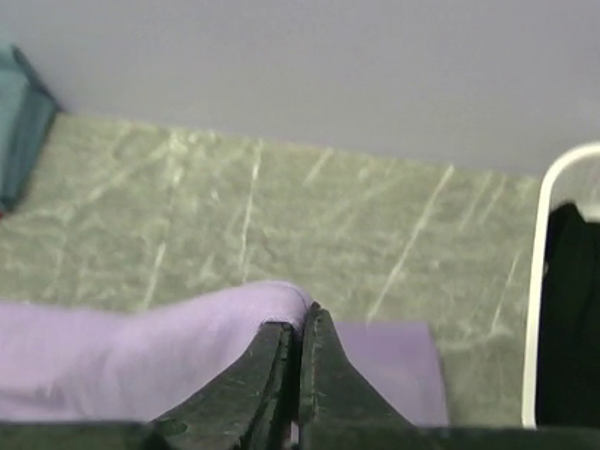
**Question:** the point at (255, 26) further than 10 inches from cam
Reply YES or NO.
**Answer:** YES

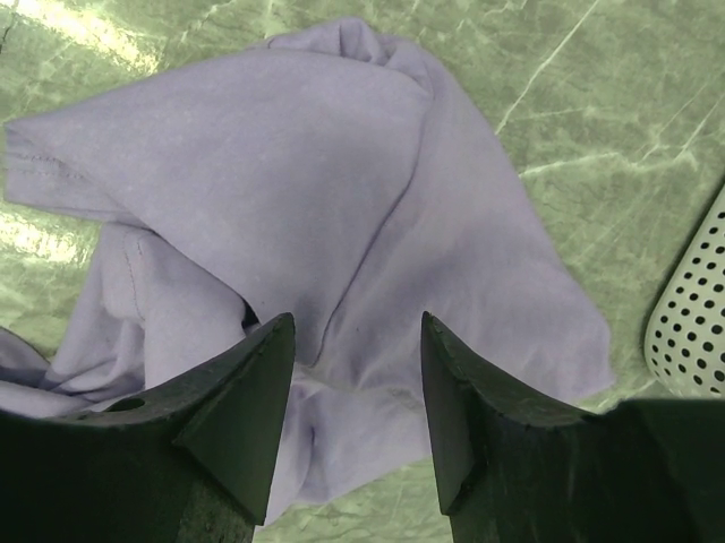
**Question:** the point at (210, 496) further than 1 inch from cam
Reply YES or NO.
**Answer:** YES

